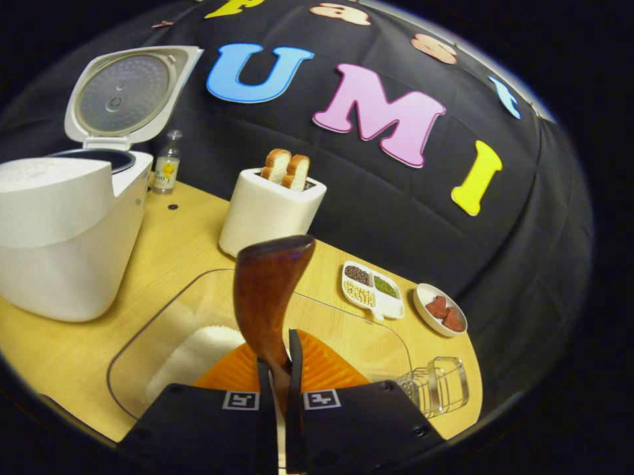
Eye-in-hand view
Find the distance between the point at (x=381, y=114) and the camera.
500 mm

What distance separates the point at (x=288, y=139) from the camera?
551 mm

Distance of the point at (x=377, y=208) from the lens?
626 mm

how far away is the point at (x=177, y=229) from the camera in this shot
354 mm

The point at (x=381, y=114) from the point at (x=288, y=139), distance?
296 mm

